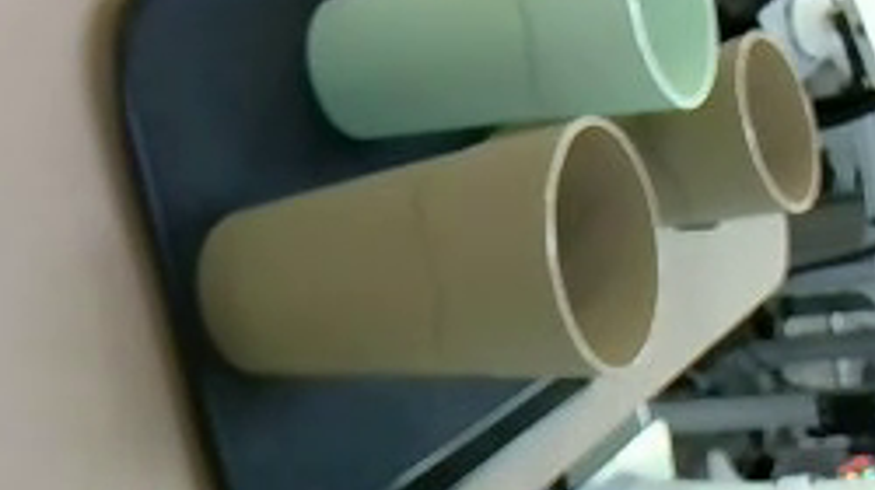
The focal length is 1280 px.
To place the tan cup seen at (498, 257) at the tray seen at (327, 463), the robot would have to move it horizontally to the left in the image.
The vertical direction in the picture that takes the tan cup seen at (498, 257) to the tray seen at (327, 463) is down.
